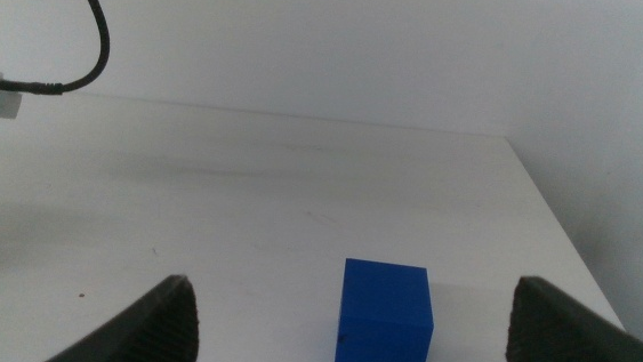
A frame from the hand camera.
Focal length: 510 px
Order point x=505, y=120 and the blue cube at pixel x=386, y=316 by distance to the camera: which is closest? The blue cube at pixel x=386, y=316.
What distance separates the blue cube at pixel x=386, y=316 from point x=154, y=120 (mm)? 435 mm.
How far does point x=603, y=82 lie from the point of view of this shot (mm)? 615 mm.
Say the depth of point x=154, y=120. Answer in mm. 608 mm.
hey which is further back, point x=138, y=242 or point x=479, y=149 Point x=479, y=149.
